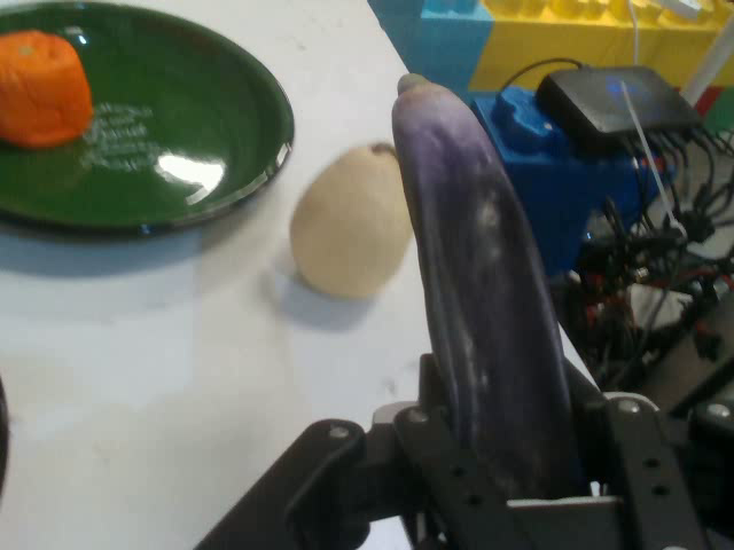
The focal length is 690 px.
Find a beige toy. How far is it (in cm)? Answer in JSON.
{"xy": [350, 228], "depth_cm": 35.3}
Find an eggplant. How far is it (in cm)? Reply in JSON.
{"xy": [489, 298], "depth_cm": 16.0}
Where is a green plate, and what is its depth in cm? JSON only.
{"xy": [173, 127], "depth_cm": 46.0}
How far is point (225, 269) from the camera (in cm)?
39.5
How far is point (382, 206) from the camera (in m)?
0.353
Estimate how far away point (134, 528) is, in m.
0.289
